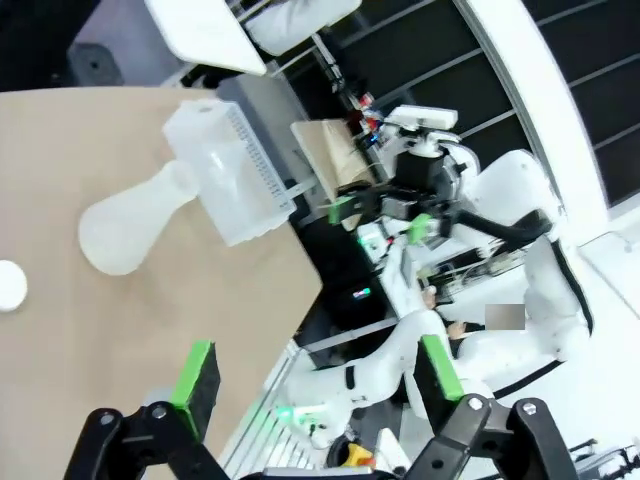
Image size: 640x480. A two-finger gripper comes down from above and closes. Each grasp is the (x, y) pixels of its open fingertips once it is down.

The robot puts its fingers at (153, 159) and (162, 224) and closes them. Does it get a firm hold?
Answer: Yes

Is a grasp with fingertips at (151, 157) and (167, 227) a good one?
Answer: Yes

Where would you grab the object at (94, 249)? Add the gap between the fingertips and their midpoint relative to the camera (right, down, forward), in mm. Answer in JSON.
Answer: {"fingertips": [[144, 168], [182, 221]], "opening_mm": 74, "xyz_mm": [-171, -56, 370]}

